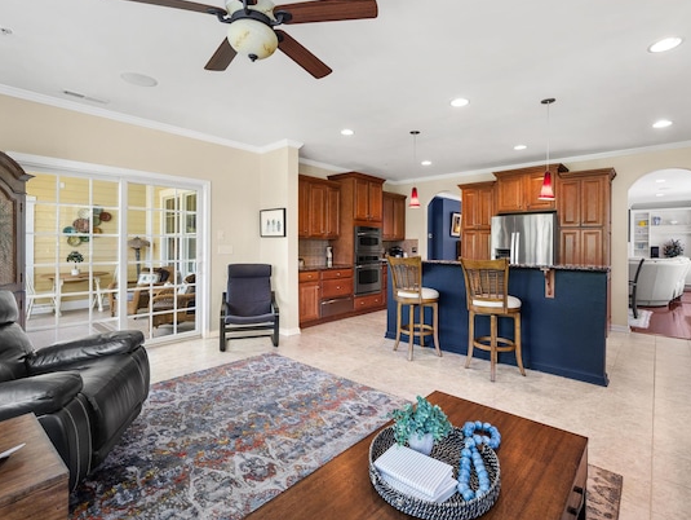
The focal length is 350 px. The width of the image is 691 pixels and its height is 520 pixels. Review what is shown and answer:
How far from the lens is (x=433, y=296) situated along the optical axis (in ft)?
12.7

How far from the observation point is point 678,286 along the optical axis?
6.96 meters

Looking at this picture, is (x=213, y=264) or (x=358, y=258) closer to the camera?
(x=213, y=264)

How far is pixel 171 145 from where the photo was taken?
4.50m

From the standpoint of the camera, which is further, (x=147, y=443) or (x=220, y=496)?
(x=147, y=443)

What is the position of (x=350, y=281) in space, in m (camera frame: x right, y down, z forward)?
(0.12, 0.37, 6.20)

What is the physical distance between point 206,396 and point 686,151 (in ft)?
20.8

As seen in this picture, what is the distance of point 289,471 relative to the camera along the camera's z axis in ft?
6.59

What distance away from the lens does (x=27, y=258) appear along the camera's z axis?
3779mm

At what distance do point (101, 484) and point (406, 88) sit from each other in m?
3.50

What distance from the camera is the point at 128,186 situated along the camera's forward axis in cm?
435

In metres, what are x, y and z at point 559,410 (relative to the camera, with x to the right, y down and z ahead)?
(1.64, 1.14, 2.62)

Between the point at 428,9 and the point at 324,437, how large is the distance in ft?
9.01

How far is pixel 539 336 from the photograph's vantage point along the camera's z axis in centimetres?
344

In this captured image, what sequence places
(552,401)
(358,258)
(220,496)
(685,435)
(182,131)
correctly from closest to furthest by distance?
(220,496) < (685,435) < (552,401) < (182,131) < (358,258)

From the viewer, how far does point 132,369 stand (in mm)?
2300

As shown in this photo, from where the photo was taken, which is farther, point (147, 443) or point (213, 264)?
point (213, 264)

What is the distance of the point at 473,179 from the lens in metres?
6.52

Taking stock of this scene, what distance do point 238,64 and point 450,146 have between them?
321 cm

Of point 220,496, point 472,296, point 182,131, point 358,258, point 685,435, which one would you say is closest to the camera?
point 220,496

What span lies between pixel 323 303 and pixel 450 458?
4.49 metres

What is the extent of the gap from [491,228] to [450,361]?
2.83 m

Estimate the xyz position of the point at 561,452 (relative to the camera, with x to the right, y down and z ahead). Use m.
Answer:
(0.87, 0.77, 1.39)
